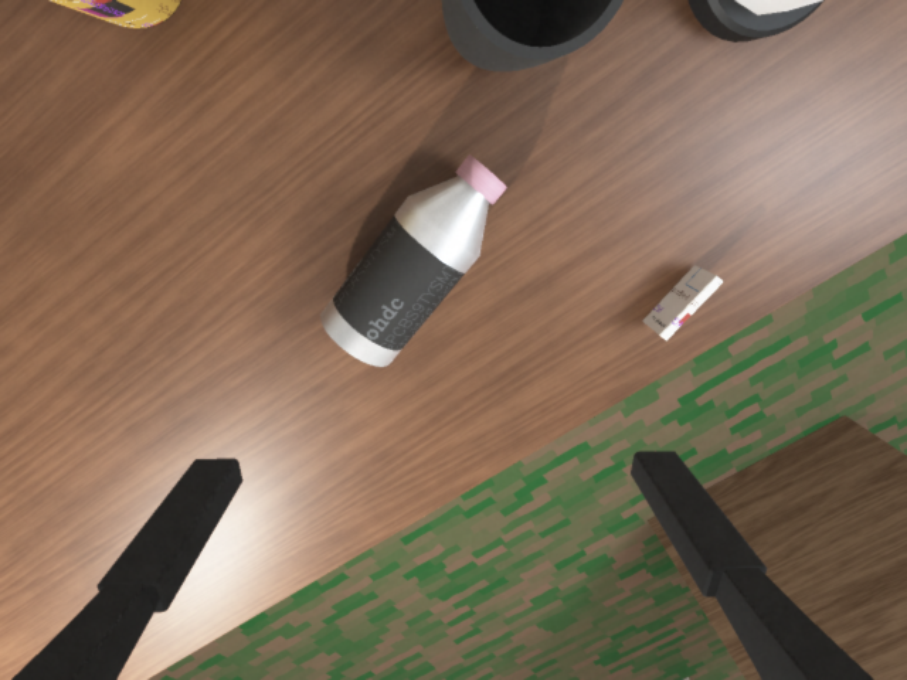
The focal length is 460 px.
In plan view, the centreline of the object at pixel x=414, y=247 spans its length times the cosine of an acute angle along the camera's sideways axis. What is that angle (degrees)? 51°
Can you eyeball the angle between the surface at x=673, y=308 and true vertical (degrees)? 1°
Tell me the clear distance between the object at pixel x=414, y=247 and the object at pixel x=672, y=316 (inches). 6 inches
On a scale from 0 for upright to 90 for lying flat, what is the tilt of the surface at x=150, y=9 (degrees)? 0°
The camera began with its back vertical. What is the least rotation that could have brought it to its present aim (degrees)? 64°
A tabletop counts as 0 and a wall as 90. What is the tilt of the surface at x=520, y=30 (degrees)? 0°
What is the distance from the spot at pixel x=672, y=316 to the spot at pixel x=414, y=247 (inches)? 8 inches
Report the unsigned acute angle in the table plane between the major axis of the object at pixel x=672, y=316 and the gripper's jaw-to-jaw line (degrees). 54°
